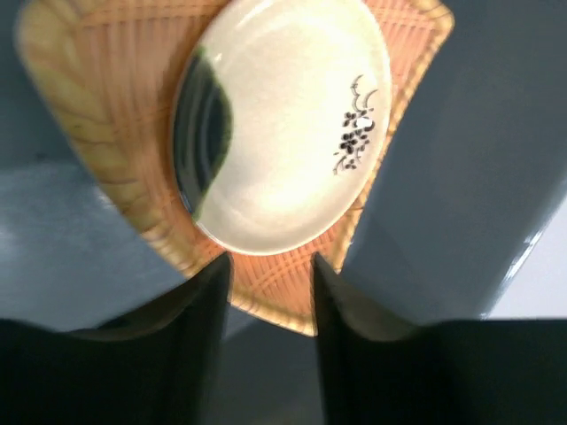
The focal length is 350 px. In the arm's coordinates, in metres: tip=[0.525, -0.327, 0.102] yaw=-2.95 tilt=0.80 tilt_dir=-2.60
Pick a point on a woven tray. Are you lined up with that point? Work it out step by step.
Woven tray: at (103, 59)
Where the gripper would land, going straight down: (208, 209)
Error right in the picture ~ -0.033 m
Error up in the picture ~ 0.077 m
Picture right, in the arm's axes = (cos(yaw), sin(yaw)) = (cos(-2.95), sin(-2.95)) = (-0.982, -0.190)
Picture up, in the arm's axes = (-sin(yaw), cos(yaw)) = (0.190, -0.982)
Move = error right * picture right + error up * picture up = -0.033 * (-0.982, -0.190) + 0.077 * (0.190, -0.982) = (0.047, -0.069) m
New position = tip + move = (0.525, -0.327) + (0.047, -0.069) = (0.572, -0.396) m
Length of the move = sqrt(0.047**2 + (-0.069)**2) = 0.083 m
Lined up (within 0.02 m)? 0.083 >= 0.02, so no
